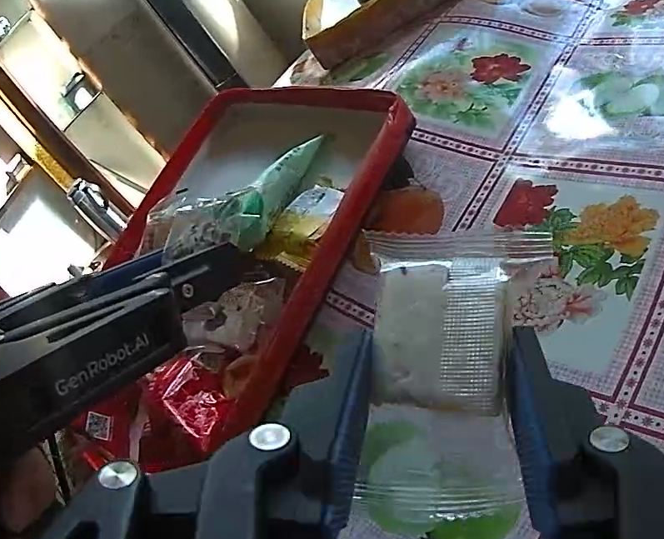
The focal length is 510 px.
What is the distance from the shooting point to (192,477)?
0.08 meters

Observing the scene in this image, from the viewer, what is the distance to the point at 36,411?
0.11 metres

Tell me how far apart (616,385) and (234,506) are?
16.2 centimetres

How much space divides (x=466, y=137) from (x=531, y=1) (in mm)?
154

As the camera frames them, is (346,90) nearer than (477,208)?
No

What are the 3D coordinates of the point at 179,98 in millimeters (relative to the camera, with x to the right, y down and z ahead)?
(-696, -722, 2109)

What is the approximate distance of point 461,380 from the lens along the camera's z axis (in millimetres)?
107

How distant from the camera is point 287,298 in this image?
0.28 meters

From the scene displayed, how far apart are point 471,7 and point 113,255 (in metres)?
0.35

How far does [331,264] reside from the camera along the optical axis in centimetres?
27.8

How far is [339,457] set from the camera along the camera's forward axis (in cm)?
8.2

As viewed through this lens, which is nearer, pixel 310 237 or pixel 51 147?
pixel 310 237

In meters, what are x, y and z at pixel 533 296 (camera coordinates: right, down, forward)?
(0.092, 0.013, 0.224)

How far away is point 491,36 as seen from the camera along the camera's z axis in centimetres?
34.3

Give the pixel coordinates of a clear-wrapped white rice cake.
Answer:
[441, 332]

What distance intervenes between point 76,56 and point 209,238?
6.454 feet

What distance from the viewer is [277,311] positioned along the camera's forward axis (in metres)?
0.27

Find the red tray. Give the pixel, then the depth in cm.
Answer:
(350, 216), 27.6 cm

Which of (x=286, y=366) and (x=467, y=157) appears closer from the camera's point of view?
(x=286, y=366)
